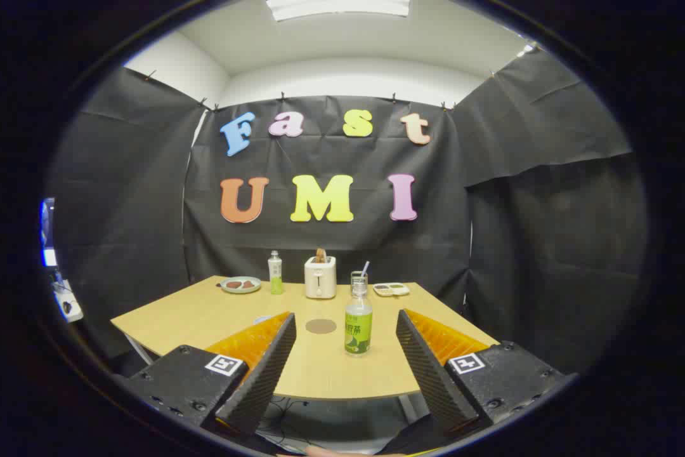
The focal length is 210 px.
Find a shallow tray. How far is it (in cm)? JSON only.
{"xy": [391, 289], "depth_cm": 85.4}
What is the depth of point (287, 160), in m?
1.118
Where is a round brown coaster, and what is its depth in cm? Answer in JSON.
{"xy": [321, 326], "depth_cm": 54.9}
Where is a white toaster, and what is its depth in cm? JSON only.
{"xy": [320, 277], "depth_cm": 78.6}
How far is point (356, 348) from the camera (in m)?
0.385
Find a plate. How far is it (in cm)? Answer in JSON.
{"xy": [240, 284], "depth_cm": 85.4}
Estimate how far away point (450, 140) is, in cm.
113.9
